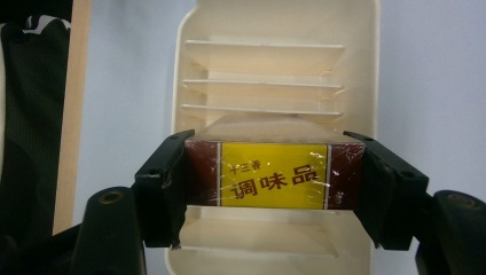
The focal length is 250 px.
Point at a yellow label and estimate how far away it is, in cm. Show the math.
Pixel: (272, 173)
Edges: (221, 174), (324, 176)
Span in pixels = √((324 - 221)² + (176 - 174)²) = 103 px
Real span ≈ 3.4 cm
Depth = focal length · real span / span in pixels = 250 · 3.4 / 103 = 8.3 cm
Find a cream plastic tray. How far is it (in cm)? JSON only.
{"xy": [277, 56], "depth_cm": 20.4}
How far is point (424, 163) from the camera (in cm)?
24.5
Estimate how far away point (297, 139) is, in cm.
8.9
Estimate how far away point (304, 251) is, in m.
0.194
